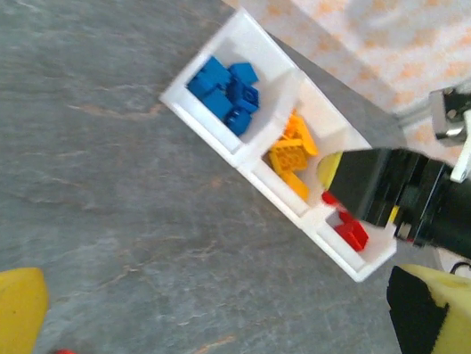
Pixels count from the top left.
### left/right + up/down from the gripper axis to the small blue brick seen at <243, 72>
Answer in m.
right: 0.04m, then down: 0.04m

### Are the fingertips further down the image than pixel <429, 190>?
yes

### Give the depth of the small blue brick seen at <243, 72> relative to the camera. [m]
0.49m

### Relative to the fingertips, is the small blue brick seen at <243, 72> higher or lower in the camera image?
higher

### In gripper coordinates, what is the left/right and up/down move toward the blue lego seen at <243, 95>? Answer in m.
right: 0.04m, then down: 0.06m

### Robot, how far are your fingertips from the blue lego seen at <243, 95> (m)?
0.38m

